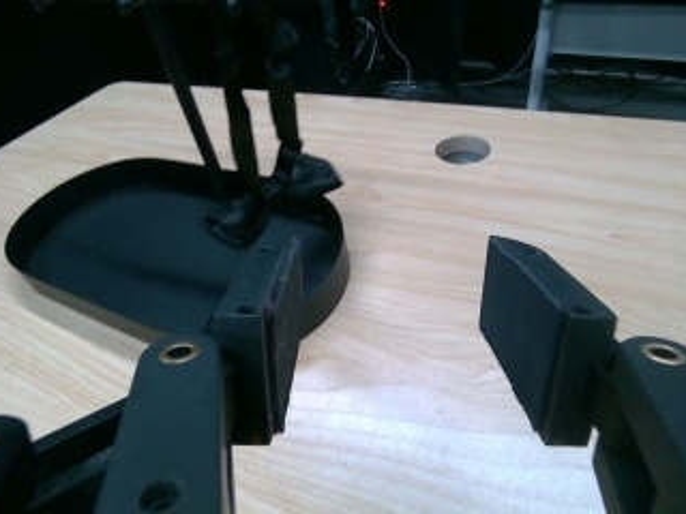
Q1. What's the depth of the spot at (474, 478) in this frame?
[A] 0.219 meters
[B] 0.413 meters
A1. [A] 0.219 meters

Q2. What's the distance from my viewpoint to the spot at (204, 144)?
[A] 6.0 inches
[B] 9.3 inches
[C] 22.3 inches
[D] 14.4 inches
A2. [D] 14.4 inches

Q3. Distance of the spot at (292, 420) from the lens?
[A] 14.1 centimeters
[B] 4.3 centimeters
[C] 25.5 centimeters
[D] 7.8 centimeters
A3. [C] 25.5 centimeters

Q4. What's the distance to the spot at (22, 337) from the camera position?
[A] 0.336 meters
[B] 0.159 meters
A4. [A] 0.336 meters

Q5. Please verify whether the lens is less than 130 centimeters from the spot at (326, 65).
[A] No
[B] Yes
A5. [A] No

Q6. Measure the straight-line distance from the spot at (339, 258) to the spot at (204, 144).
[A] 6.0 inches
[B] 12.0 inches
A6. [A] 6.0 inches

